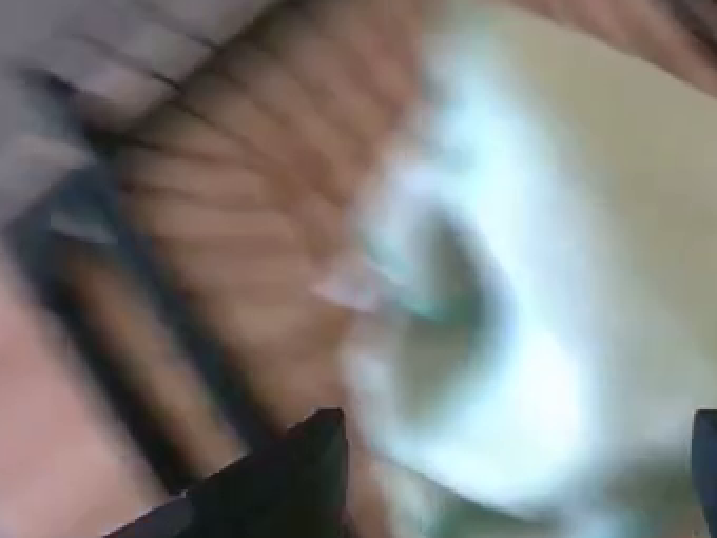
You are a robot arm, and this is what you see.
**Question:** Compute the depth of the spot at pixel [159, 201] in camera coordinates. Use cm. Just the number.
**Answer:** 43.6

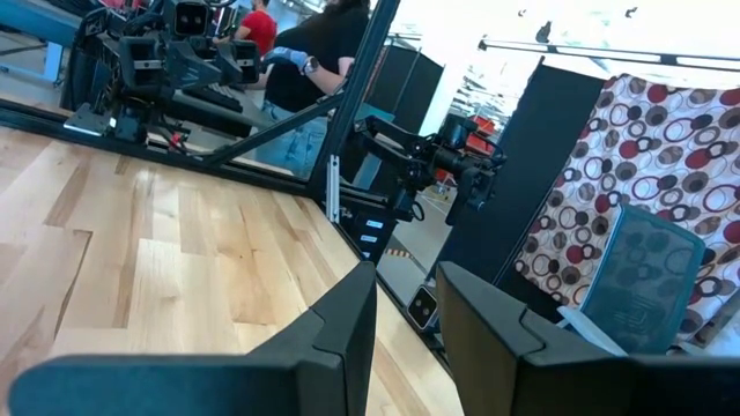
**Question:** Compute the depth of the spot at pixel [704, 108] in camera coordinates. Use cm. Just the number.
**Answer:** 183.8

